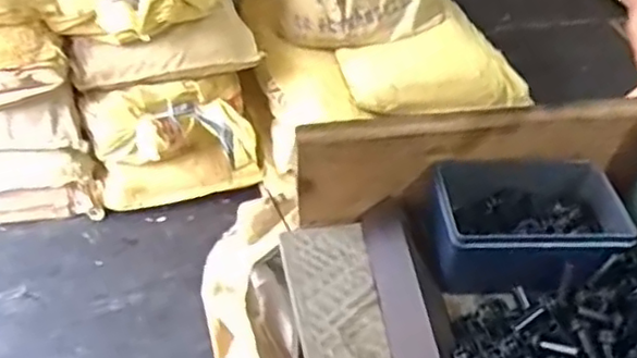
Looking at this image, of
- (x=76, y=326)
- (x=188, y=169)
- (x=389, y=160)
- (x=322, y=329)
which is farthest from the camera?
(x=188, y=169)

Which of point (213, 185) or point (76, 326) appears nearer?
point (76, 326)

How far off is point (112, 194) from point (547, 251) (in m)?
1.475

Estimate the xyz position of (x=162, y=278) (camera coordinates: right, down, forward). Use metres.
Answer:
(-0.370, 0.235, 1.665)

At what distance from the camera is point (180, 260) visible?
170.2 centimetres

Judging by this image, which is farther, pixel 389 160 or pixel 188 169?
pixel 188 169

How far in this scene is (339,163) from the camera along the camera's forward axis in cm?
56.2

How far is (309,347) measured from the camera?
507 mm

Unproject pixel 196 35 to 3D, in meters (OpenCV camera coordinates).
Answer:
(-0.300, -0.354, 1.712)

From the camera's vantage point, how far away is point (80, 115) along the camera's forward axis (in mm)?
1702

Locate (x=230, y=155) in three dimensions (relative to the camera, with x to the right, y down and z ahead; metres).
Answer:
(-0.221, -0.060, 1.746)

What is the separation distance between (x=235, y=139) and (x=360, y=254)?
3.863 feet

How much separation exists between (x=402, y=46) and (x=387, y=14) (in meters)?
0.100

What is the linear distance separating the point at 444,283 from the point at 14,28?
1370 mm

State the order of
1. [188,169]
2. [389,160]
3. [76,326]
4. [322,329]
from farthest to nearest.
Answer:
[188,169] → [76,326] → [389,160] → [322,329]

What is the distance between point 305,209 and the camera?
0.598m

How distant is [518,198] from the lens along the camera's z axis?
604 mm

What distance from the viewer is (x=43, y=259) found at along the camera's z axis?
1.722m

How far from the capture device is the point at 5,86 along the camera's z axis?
61.38 inches

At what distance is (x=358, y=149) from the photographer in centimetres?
55.7

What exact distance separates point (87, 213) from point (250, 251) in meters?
1.130

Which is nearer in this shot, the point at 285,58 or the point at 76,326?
the point at 76,326

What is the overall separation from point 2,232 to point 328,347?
5.149 ft
